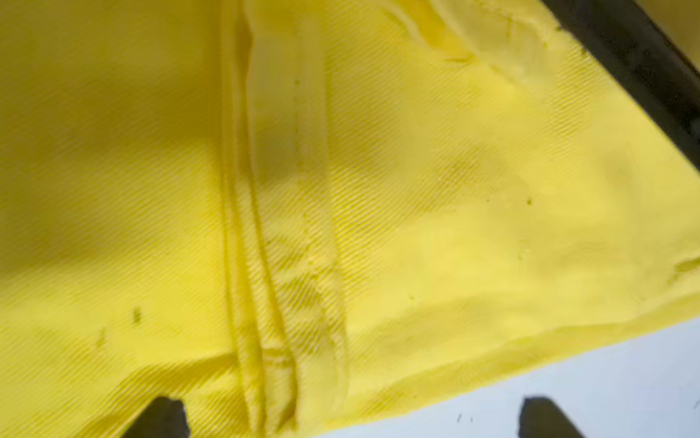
Operator: How far does the camera sit from the spot at (467, 304)?
Robot: 17.2 cm.
Operator: Is the spot at (169, 309) at less than 30 cm from the camera?
Robot: Yes.
Operator: Could you estimate how far the spot at (376, 225) is from the camera?
Robot: 14.7 cm.
Operator: If you measured straight from the spot at (169, 309) to the spot at (376, 225) with a ruler, what would you get?
Robot: 5.7 cm.
